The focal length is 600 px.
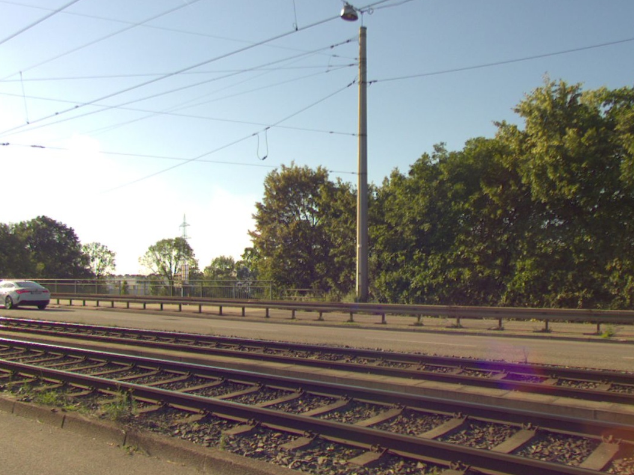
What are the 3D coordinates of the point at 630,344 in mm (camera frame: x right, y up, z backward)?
(8013, -2663, -15571)

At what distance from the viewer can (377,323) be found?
21.8 meters

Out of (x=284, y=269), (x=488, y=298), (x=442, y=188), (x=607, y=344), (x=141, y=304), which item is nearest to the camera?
(x=607, y=344)

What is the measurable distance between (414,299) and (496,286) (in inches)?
122

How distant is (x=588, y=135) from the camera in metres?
22.5

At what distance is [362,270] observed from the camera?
25.9 meters

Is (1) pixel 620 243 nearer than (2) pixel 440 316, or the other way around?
(2) pixel 440 316

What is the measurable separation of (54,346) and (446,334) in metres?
11.3

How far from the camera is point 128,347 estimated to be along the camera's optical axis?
11.7 metres

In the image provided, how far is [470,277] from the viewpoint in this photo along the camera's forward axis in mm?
22565

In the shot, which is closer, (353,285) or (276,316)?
(276,316)

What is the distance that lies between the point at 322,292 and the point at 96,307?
11931mm

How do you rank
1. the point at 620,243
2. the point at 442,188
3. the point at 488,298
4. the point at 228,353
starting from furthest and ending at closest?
the point at 442,188, the point at 488,298, the point at 620,243, the point at 228,353

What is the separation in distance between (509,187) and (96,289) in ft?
83.7

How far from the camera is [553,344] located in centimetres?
1551

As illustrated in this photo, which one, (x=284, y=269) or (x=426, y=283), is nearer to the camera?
(x=426, y=283)

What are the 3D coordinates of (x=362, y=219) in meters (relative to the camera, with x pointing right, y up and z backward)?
(1.97, 0.75, -26.07)

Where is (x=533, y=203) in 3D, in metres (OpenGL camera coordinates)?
(7.87, 1.17, -22.26)

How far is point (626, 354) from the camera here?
1275cm

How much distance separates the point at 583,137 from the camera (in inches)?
892

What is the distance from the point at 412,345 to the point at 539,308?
8566mm

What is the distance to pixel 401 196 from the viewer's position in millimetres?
27004

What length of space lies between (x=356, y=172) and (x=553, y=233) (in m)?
8.54
